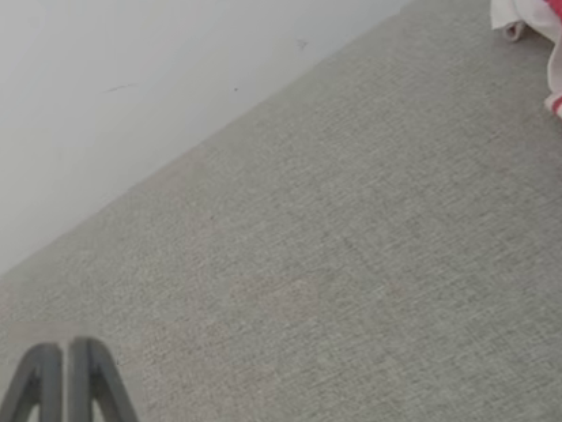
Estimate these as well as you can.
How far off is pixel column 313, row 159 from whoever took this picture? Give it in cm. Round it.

It's 36 cm away.

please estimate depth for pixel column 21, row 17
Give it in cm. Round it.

Somewhere near 53 cm.

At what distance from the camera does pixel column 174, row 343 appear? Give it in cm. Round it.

The depth is 29 cm.

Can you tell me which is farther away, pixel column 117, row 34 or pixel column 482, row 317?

I'd go with pixel column 117, row 34.

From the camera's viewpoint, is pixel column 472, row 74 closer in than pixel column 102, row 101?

Yes.

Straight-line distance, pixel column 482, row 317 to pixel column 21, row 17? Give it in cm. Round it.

Around 44 cm, point to point.

